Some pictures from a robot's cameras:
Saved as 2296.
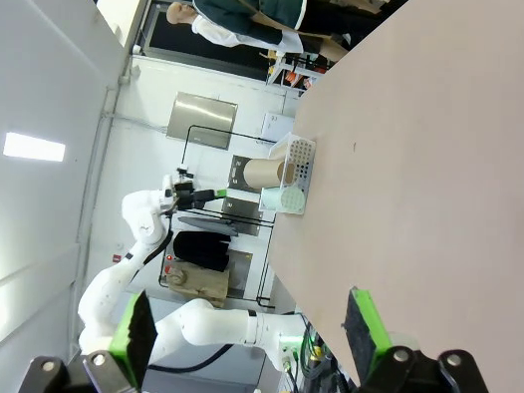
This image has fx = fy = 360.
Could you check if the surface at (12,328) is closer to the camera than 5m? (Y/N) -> Y
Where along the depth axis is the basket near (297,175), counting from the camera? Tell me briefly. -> Approximately 0.91m.
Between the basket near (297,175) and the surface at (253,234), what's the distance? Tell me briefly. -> About 3.43m apart.
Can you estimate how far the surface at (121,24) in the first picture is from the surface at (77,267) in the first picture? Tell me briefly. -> Around 2.88m, point to point.
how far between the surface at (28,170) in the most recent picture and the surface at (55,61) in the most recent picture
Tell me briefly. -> About 0.89m, straight-line.
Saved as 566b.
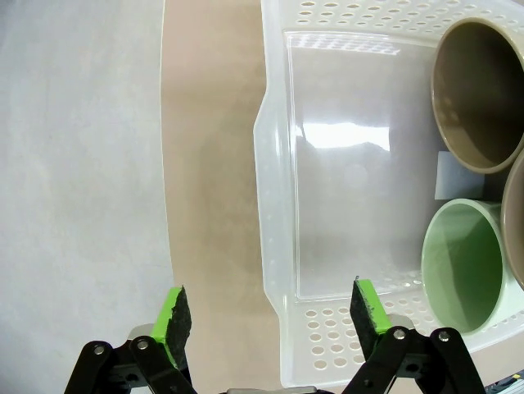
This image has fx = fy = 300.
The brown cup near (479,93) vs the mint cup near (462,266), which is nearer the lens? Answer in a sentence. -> The brown cup sits closer.
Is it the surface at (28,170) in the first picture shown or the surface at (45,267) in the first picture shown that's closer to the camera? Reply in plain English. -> The surface at (28,170) in the first picture shown, it seems.
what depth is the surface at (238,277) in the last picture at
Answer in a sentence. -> I'd estimate 0.21m.
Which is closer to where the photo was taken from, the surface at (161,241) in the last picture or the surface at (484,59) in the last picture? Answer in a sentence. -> The surface at (484,59) in the last picture is in front.
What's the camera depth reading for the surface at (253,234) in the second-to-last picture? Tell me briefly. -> Approximately 4.29m.
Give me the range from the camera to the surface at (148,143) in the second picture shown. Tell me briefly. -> 1.02m.
